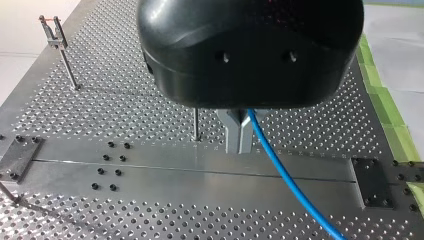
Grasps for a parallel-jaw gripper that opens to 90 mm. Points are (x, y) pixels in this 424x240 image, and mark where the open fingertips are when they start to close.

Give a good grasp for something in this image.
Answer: [[35, 32], [73, 31]]

